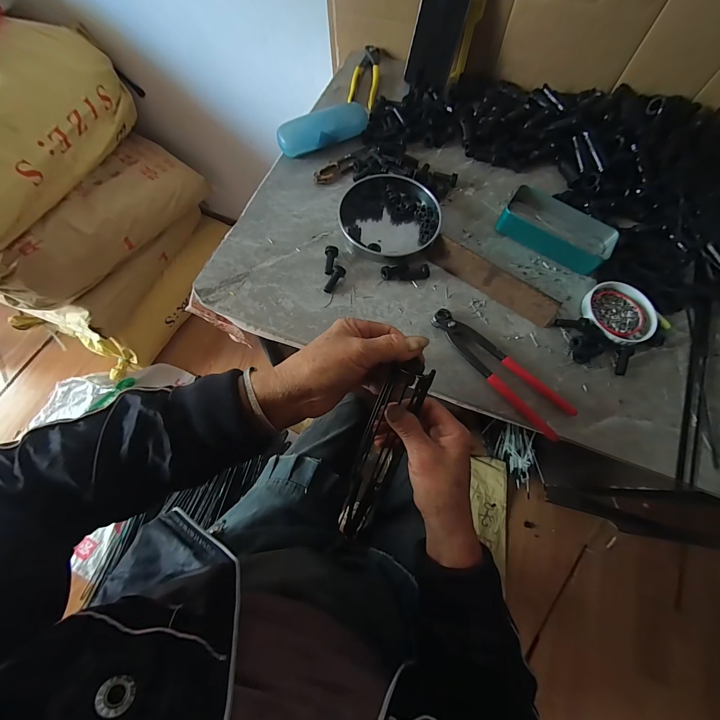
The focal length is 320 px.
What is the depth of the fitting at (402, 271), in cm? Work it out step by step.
Opposite edges: (380, 274), (430, 272)
Real size: about 6.6 cm
Size in pixels = sqrt((430 - 380)^2 + (274 - 272)^2) = 50 px
Depth = focal length * real size / size in pixels = 320 * 6.6 / 50 = 42.2 cm
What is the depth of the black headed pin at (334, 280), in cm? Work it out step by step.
Opposite edges: (341, 266), (327, 293)
Real size: about 4.0 cm
Size in pixels = sqrt((341 - 327)^2 + (293 - 266)^2) = 30 px
Depth = focal length * real size / size in pixels = 320 * 4.0 / 30 = 42.7 cm
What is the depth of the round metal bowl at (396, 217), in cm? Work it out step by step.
Opposite edges: (338, 217), (441, 217)
Real size: about 14.5 cm
Size in pixels = 441 - 338 = 103 px
Depth = focal length * real size / size in pixels = 320 * 14.5 / 103 = 45.0 cm
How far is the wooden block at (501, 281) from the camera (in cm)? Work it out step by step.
Opposite edges: (431, 246), (556, 319)
Real size: about 19.0 cm
Size in pixels = sqrt((556 - 431)^2 + (319 - 246)^2) = 145 px
Depth = focal length * real size / size in pixels = 320 * 19.0 / 145 = 41.9 cm
